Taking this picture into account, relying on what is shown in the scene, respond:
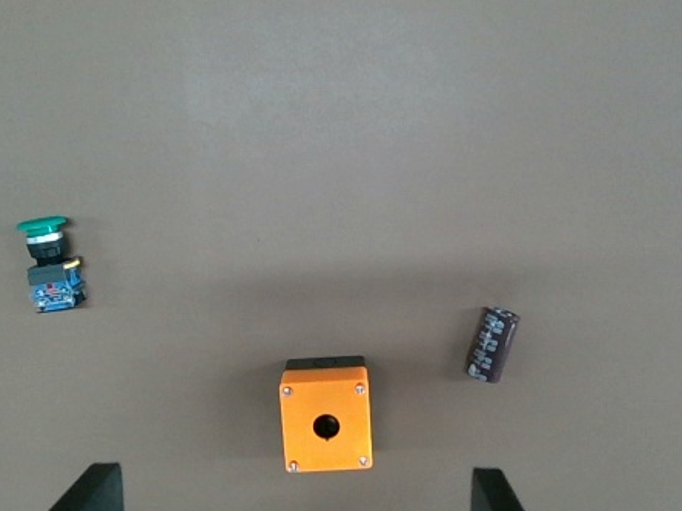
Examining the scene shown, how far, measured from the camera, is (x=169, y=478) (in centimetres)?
55.9

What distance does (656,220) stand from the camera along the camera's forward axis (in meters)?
0.520

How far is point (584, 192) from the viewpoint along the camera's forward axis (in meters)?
0.516

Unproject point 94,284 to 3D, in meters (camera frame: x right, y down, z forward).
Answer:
(-0.219, 0.026, 0.527)

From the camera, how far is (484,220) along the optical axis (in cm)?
51.9

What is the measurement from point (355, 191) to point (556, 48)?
20.5cm

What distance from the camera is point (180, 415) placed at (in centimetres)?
54.8

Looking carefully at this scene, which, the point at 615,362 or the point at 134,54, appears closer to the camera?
the point at 134,54

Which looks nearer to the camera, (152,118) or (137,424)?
(152,118)

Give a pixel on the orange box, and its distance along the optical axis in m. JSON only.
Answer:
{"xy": [326, 419], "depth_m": 0.503}

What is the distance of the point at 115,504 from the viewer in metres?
0.146

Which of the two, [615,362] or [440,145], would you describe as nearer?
[440,145]

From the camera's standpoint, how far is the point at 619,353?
54.0cm

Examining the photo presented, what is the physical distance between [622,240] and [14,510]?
2.042ft

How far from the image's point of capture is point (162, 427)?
0.550m

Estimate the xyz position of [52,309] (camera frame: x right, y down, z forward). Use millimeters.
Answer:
(-245, 46, 503)

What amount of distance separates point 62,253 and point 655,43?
0.532 m

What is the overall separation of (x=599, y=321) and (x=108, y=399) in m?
0.456
